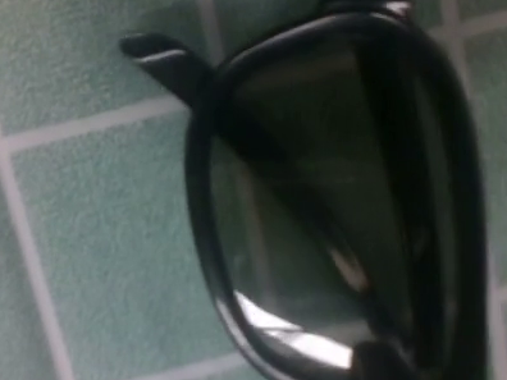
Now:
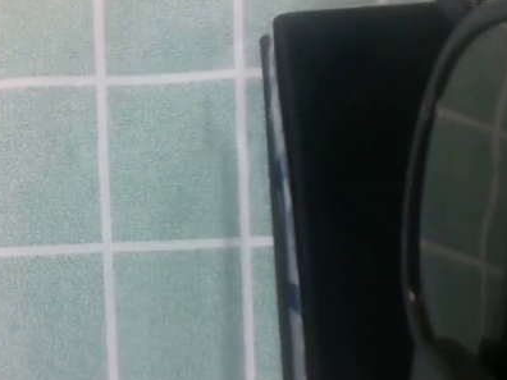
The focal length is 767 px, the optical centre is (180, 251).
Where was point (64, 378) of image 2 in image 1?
out of view
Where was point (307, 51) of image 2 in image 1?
out of view
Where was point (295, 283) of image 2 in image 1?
out of view
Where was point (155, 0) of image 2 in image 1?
out of view
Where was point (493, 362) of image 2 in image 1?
on the gripper
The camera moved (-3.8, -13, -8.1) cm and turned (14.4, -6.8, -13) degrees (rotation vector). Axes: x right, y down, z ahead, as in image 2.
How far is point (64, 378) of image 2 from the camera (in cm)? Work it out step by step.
In image 1: out of view, so can't triangulate
Depth ≈ 21.7 cm
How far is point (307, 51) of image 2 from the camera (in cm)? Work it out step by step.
In image 1: out of view, so can't triangulate
Depth ≈ 18.1 cm
